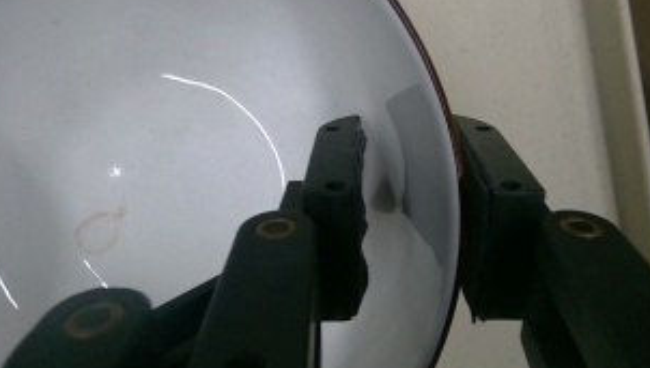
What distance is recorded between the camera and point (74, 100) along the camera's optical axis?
0.413 ft

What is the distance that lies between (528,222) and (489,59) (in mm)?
71

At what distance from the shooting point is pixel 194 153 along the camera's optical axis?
0.13m

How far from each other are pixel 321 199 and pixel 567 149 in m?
0.09

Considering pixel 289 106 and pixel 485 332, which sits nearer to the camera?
pixel 289 106

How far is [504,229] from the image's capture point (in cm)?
7.7

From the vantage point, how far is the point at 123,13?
11.1 centimetres

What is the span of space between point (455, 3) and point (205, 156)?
0.08 metres

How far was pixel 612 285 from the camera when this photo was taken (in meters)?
0.06

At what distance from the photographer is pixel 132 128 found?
128 mm

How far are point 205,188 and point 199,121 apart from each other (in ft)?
0.06

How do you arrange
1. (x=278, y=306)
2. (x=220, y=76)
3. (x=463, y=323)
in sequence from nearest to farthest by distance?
(x=278, y=306)
(x=220, y=76)
(x=463, y=323)

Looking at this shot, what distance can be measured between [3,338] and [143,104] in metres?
0.07

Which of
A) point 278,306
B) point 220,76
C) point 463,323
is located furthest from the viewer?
point 463,323

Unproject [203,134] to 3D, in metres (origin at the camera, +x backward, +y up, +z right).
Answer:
(-0.128, 0.013, -0.032)

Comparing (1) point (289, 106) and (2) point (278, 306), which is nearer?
(2) point (278, 306)

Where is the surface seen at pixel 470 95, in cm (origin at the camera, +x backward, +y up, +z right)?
(-13.1, 2.6, 4.2)

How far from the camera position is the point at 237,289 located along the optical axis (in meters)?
0.06

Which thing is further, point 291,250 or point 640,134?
point 640,134

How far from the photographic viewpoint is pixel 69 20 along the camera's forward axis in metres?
0.11

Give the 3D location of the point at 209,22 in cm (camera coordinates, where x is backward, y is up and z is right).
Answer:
(-10.9, 3.7, -2.6)

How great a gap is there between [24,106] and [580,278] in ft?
0.43

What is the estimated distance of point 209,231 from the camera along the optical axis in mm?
133
